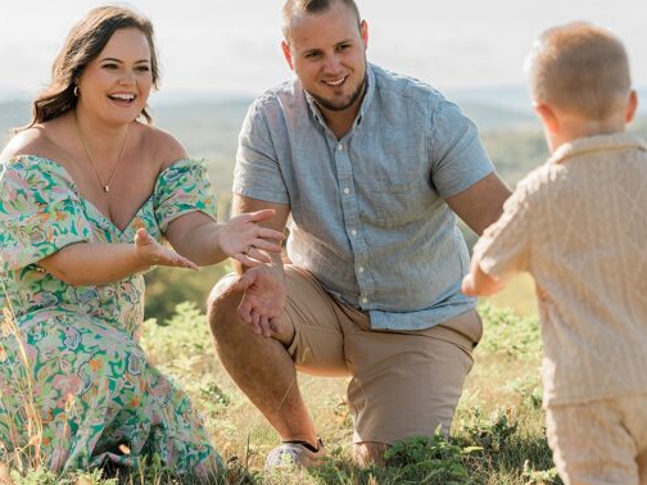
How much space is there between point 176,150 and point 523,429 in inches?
79.2

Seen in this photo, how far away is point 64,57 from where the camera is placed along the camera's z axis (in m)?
5.35

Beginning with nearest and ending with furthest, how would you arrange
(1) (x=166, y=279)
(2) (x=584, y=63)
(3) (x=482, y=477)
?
1. (2) (x=584, y=63)
2. (3) (x=482, y=477)
3. (1) (x=166, y=279)

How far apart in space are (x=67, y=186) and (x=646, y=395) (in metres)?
2.62

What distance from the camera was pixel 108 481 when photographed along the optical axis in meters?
4.46

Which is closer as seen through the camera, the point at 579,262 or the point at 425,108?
the point at 579,262

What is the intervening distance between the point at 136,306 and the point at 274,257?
0.64 metres

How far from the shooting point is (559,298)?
3.59m

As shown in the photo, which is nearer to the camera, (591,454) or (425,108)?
(591,454)

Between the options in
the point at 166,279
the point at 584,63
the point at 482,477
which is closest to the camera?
the point at 584,63

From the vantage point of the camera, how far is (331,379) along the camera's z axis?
23.0 feet

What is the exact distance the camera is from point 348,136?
5.71 metres

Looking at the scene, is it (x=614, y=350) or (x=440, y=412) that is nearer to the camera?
(x=614, y=350)

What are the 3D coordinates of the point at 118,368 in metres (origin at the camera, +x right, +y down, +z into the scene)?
(-0.82, 0.51, 5.04)

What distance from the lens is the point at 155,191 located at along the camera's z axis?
5.47 meters

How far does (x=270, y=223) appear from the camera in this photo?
18.7 ft

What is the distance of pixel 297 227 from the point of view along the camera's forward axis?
6.05 m

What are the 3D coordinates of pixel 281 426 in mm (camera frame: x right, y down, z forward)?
(-183, 811, 5532)

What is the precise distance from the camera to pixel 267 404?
5597 millimetres

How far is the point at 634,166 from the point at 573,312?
451mm

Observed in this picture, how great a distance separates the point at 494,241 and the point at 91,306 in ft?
7.32

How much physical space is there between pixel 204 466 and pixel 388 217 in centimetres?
147

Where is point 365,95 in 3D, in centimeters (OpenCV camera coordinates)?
(19, -67, 571)
